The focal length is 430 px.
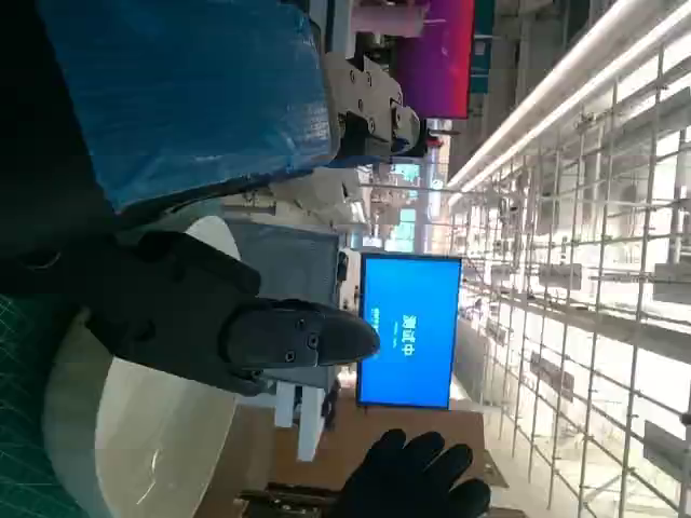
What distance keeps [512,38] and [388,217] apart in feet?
8.024

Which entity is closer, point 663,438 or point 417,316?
point 417,316

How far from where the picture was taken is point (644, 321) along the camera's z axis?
3.062 metres

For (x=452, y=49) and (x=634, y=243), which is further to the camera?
(x=634, y=243)

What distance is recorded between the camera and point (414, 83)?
6.021 ft

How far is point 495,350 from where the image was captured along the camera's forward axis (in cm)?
506.3

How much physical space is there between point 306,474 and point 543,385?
2529mm

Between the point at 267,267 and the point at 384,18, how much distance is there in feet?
3.339

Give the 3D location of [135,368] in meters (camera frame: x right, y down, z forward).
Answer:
(-0.167, 0.085, 0.336)

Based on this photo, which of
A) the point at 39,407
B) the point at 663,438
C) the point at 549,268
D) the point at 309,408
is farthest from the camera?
the point at 549,268

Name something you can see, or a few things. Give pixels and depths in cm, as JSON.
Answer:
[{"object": "plate", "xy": [129, 431], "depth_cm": 33.2}]

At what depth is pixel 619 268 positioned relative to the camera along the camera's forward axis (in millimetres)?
3397

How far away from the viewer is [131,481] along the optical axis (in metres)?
0.327

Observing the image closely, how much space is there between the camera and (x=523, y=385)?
14.604 feet

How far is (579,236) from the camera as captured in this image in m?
3.941

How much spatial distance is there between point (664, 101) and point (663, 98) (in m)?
0.025

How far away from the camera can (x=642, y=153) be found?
3.234m

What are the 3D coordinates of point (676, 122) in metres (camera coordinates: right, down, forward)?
(2.297, -0.964, 2.898)
